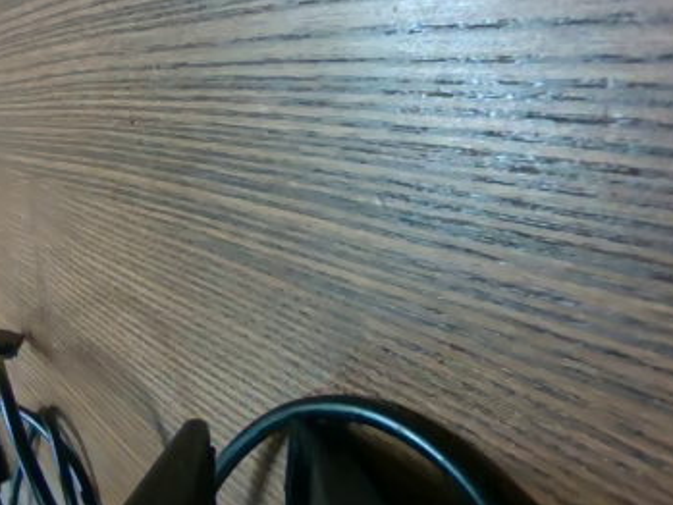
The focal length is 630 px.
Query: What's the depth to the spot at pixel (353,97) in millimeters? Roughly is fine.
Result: 84
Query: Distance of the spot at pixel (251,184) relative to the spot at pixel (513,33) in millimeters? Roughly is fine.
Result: 50
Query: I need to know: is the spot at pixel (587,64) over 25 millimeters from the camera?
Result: Yep
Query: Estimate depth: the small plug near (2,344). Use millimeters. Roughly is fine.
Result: 194
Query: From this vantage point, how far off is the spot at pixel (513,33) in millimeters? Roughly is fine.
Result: 67
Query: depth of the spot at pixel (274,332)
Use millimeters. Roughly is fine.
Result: 104
